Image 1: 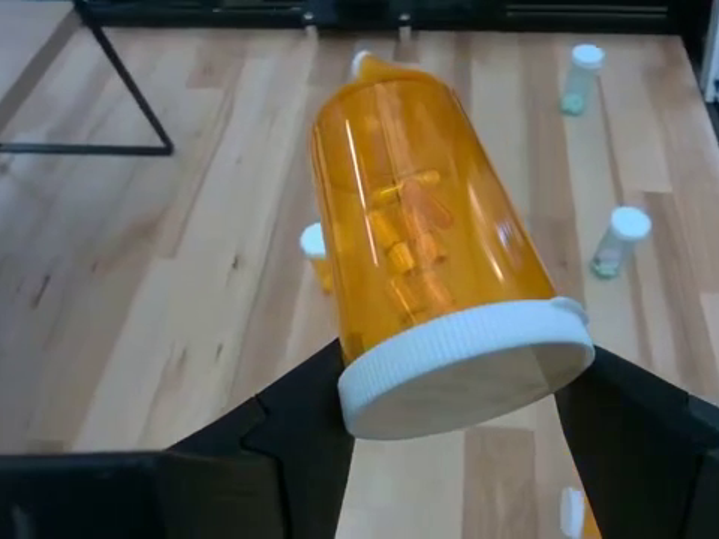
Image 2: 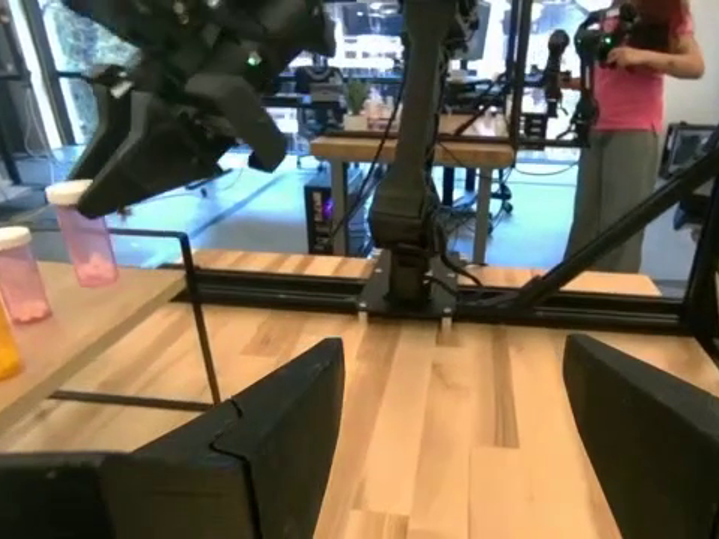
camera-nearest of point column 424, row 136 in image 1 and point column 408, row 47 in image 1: Point column 424, row 136 in image 1
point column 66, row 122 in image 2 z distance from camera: 181.0 inches
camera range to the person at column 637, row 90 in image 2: 63.7 inches
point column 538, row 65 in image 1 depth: 20.1 inches
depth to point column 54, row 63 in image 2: 176.2 inches
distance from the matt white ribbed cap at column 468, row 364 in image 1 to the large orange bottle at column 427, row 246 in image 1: 0.9 inches
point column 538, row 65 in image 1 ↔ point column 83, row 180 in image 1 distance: 18.7 inches
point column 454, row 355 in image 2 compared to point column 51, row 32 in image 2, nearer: Point column 454, row 355 in image 2
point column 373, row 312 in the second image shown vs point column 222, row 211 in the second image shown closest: Point column 373, row 312 in the second image shown
